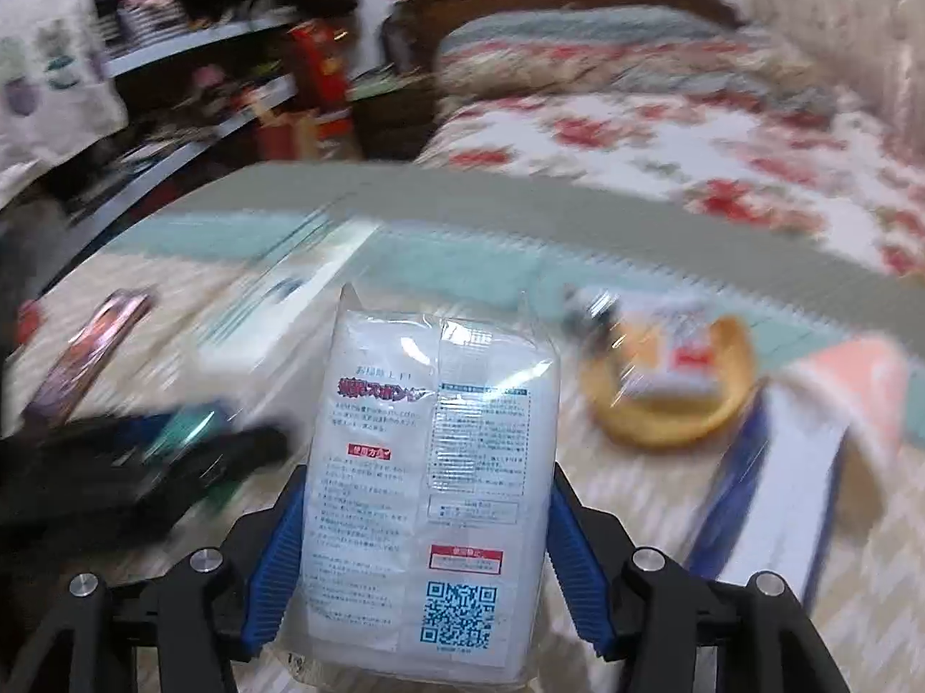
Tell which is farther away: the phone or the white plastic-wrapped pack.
The phone.

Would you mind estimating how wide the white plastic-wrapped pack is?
5.9 cm.

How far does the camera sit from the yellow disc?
17.3 cm.

